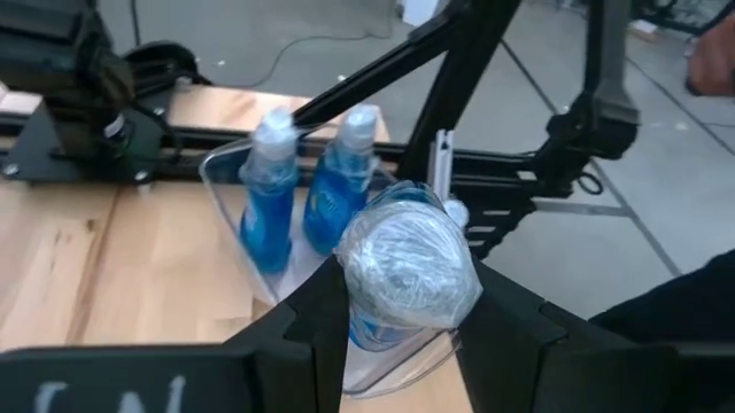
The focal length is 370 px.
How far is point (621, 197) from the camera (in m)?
2.211
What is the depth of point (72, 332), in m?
0.297
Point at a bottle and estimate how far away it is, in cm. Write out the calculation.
Pixel: (269, 170)
Edge pixels: (247, 191), (294, 191)
Apparent size = 294 - 247 = 47 px
Real size ≈ 3.9 cm
Depth = focal length × real size / apparent size = 370 × 3.9 / 47 = 30.7 cm
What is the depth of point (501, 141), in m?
2.264
